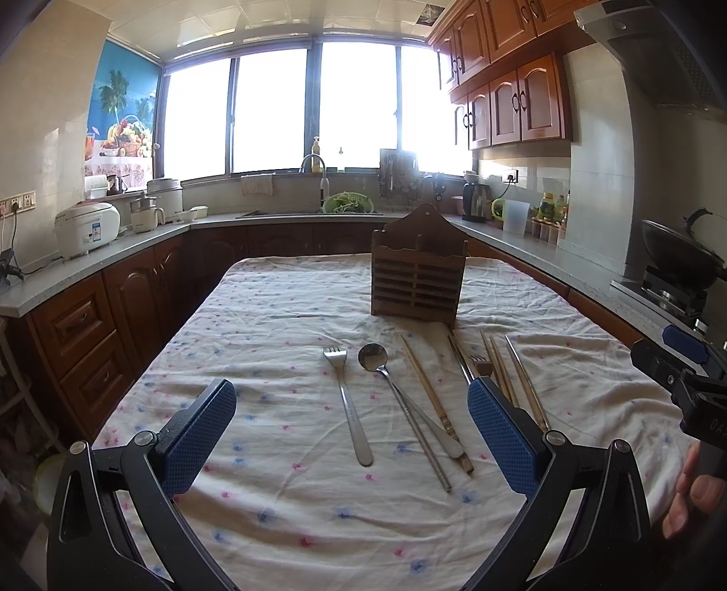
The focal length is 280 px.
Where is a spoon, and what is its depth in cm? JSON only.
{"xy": [400, 396], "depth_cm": 28.4}
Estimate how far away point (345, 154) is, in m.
1.915
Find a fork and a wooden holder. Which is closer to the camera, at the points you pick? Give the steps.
Fork: pixel (348, 400), depth ~ 27.8 cm
Wooden holder: pixel (418, 273), depth ~ 41.8 cm
Compare the depths: 27.8 < 41.8
Answer: fork
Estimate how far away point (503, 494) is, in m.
0.160
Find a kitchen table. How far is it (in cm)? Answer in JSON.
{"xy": [291, 318], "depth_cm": 44.7}
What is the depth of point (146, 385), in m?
0.265
